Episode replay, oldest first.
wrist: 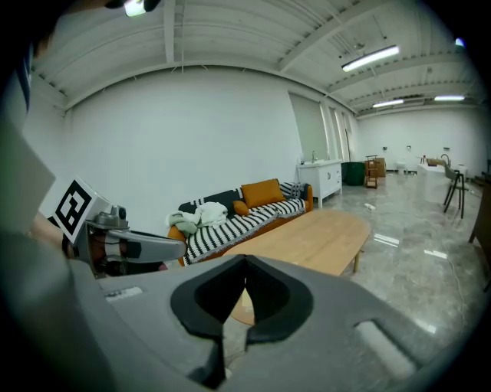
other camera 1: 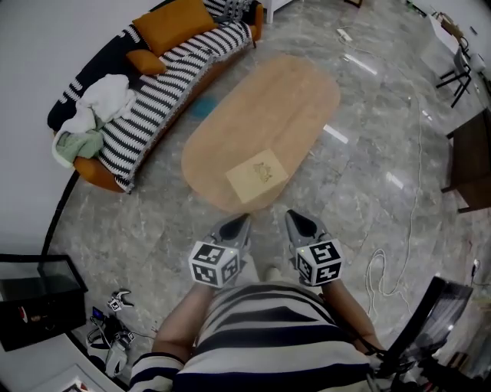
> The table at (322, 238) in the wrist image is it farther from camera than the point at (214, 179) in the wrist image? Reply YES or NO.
NO
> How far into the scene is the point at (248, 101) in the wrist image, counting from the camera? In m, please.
approx. 1.54 metres
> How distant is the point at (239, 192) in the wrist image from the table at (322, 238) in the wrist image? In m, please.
approx. 1.22 metres
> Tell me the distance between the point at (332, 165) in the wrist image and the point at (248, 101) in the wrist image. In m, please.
approx. 1.88 metres
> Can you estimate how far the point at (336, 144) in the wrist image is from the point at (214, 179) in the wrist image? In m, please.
approx. 3.51 metres
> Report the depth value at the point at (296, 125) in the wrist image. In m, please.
approx. 2.00 metres
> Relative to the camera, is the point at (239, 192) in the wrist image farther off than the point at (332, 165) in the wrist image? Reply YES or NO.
NO
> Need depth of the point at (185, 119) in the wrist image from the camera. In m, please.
approx. 1.24 metres
